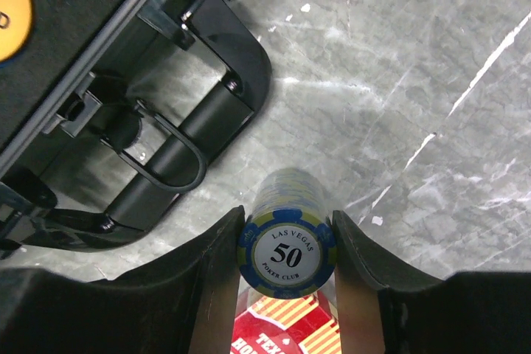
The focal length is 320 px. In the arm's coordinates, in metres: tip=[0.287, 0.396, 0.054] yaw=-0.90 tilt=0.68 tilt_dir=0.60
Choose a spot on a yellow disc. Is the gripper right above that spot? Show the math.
Yellow disc: pixel (1, 26)
Where the gripper would land: (289, 215)
Error right in the picture: about -0.110 m
Error up in the picture: about 0.081 m
Picture right, in the arm's axes = (cos(yaw), sin(yaw)) = (cos(-0.90), sin(-0.90)) = (0.622, -0.783)
Picture up, in the arm's axes = (-sin(yaw), cos(yaw)) = (0.783, 0.622)
Move = error right * picture right + error up * picture up = -0.110 * (0.622, -0.783) + 0.081 * (0.783, 0.622) = (-0.005, 0.137) m
Goal = tip + move = (0.287, 0.396) + (-0.005, 0.137) = (0.282, 0.533) m
Length of the move = sqrt((-0.005)^2 + 0.137^2) = 0.137 m
Lined up (within 0.02 m)? 0.137 >= 0.02, so no
